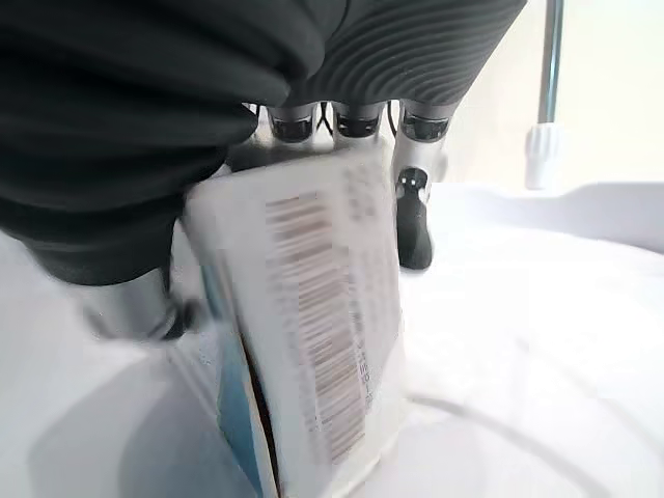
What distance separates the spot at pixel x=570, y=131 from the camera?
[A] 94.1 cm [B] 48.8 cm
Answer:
[B] 48.8 cm
